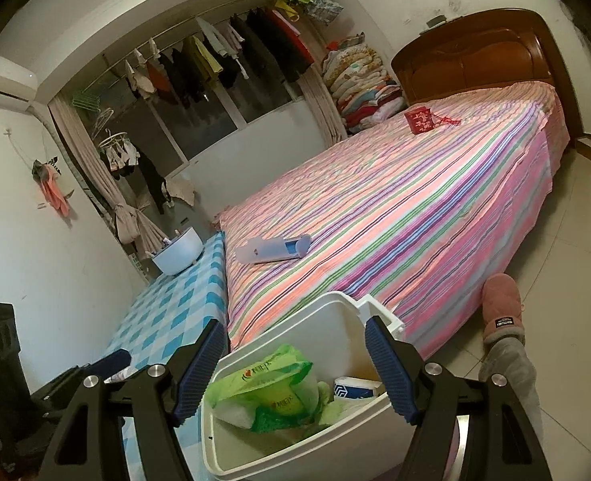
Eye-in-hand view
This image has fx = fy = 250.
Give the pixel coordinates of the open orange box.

no open orange box in view

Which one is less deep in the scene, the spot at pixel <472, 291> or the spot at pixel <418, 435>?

spot at pixel <418, 435>

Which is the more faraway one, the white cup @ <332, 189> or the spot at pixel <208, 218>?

not visible

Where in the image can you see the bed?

<415, 209>

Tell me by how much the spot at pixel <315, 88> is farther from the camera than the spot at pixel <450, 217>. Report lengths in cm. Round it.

210

